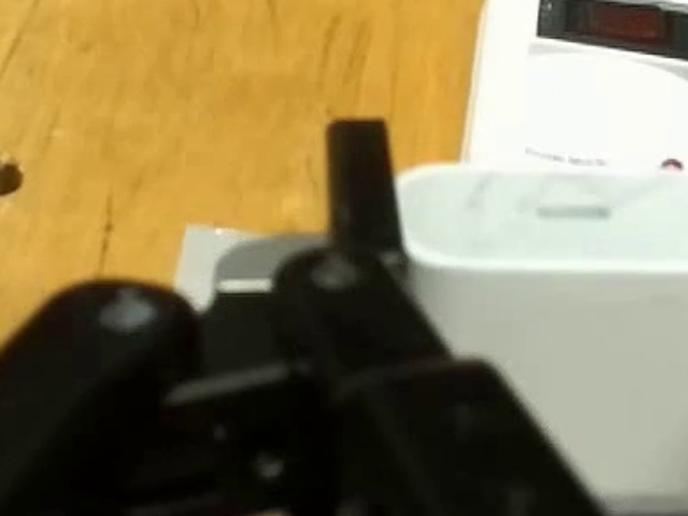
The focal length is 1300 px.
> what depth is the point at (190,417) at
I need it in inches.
4.6 in
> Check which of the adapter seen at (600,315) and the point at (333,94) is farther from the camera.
the point at (333,94)
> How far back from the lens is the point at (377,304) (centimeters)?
12.0 cm
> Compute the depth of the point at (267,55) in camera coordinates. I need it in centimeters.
29.3 cm
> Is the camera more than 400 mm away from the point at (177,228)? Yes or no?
no
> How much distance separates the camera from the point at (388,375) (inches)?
4.0 in
